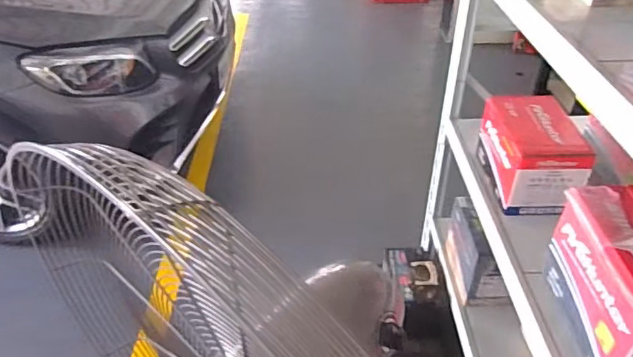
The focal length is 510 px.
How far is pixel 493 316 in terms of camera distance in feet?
4.852

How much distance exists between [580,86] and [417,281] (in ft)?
3.357

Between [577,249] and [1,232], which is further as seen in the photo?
[1,232]

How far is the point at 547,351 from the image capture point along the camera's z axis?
995mm

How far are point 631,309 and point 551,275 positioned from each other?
0.279 metres

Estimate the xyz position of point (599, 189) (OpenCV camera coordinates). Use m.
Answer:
(0.543, 0.021, 0.970)

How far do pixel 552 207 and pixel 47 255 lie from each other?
2154mm

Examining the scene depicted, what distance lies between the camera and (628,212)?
37.08 inches

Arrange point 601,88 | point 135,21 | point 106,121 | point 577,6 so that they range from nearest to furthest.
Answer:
point 601,88, point 577,6, point 106,121, point 135,21

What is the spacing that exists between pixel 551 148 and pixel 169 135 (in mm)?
1459

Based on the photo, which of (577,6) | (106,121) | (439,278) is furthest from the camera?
(106,121)

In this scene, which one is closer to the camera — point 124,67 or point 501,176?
point 501,176

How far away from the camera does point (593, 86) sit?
82.9cm

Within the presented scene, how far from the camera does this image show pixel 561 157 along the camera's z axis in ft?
3.859

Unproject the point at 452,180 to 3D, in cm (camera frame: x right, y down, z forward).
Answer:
(46.3, 0.6, 172.4)

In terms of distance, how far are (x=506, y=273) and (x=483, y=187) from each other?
0.274m

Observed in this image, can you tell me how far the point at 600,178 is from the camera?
1.376 metres

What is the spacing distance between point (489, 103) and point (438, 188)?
1.635ft

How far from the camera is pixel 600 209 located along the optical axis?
933mm

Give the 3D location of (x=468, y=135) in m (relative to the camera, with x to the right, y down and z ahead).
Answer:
(0.472, -0.132, 1.574)

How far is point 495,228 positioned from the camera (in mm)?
1270

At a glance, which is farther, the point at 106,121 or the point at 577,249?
the point at 106,121

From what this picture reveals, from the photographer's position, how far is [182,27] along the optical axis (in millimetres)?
2069
